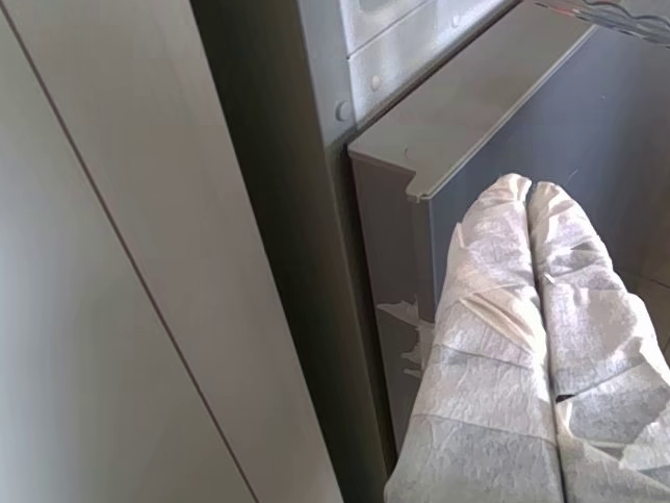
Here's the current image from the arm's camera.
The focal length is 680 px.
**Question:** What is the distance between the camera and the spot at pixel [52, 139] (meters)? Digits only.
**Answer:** 0.252

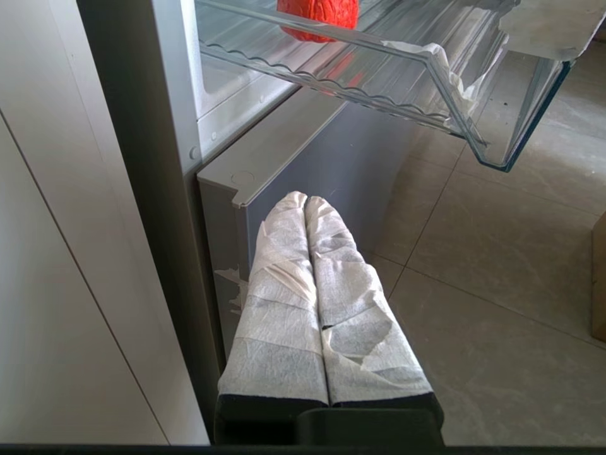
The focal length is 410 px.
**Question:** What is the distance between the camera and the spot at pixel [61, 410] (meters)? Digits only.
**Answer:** 0.327

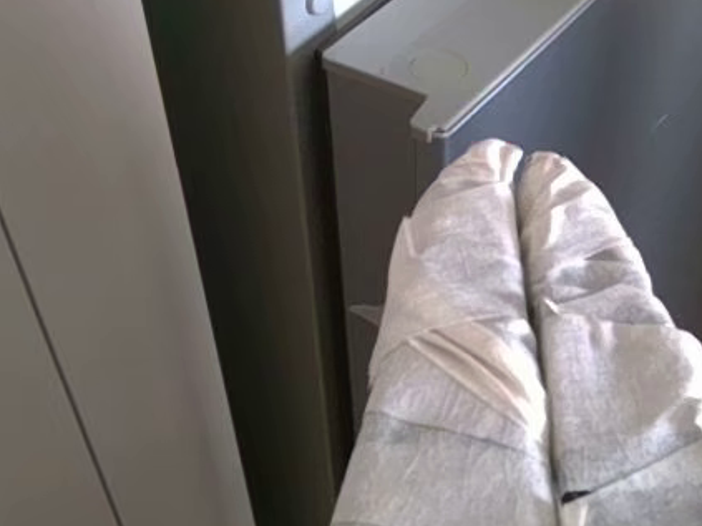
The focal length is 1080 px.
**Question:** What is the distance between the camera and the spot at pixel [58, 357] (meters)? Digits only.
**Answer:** 0.354

